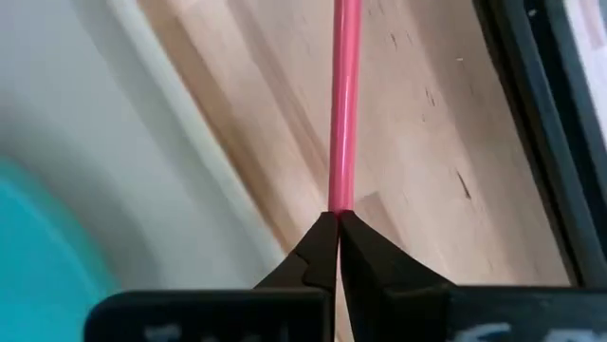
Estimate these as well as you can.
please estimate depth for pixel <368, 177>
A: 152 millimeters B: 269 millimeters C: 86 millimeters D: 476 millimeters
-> A: 152 millimeters
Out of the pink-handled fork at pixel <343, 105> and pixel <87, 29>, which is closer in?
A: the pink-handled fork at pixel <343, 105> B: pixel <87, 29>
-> A: the pink-handled fork at pixel <343, 105>
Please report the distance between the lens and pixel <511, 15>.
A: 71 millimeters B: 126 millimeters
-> B: 126 millimeters
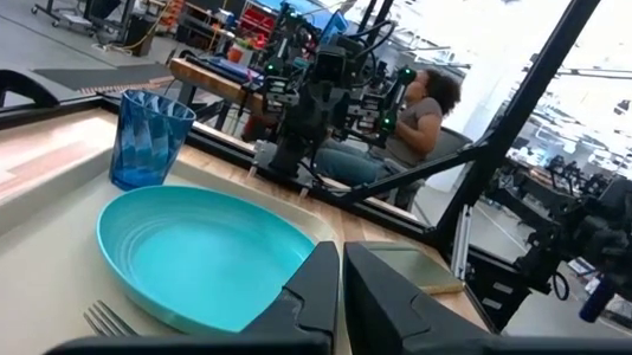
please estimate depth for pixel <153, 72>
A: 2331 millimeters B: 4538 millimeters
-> B: 4538 millimeters
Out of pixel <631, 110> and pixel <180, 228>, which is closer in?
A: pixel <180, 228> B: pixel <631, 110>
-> A: pixel <180, 228>
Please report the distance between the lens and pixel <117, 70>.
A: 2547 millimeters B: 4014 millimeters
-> B: 4014 millimeters
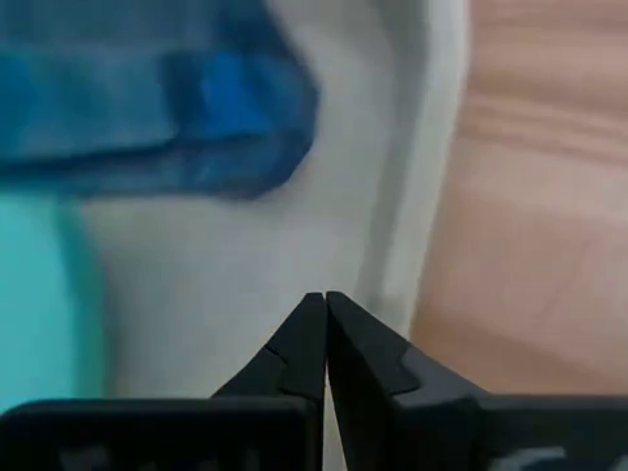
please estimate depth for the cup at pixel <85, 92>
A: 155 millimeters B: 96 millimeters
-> A: 155 millimeters
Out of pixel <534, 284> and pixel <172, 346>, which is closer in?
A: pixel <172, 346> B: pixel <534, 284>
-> B: pixel <534, 284>
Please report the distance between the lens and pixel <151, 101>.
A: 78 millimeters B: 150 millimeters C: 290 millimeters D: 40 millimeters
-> B: 150 millimeters
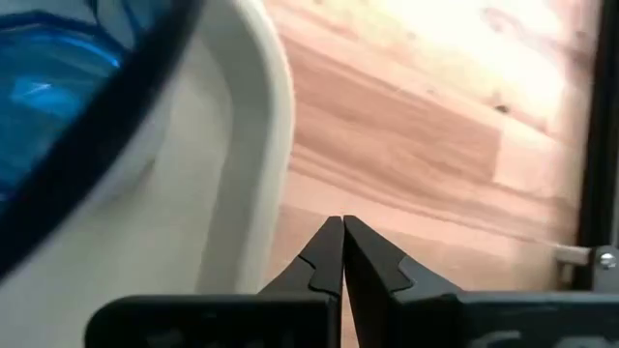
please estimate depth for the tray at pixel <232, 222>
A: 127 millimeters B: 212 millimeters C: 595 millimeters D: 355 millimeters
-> A: 127 millimeters
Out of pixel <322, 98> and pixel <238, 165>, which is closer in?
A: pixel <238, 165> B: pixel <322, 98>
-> A: pixel <238, 165>
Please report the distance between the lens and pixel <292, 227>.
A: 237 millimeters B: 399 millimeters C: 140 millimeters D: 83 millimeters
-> C: 140 millimeters
